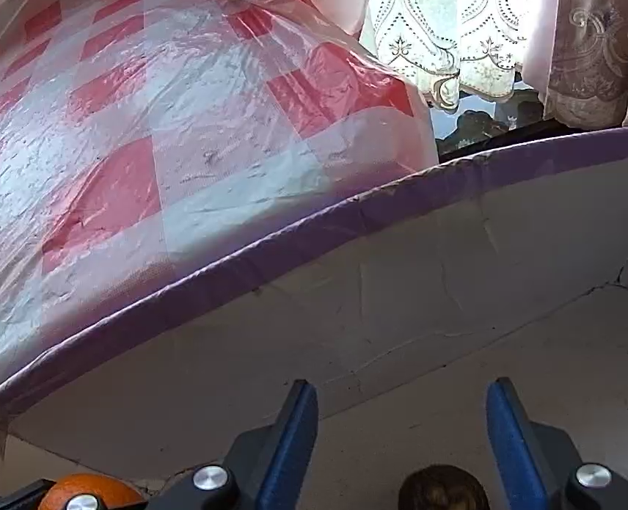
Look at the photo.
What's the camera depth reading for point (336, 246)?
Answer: 13.9 centimetres
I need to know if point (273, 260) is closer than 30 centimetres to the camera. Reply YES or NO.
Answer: YES
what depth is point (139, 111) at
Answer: 21.0 centimetres
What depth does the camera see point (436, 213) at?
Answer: 14.2 centimetres
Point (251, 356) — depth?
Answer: 15.8 centimetres
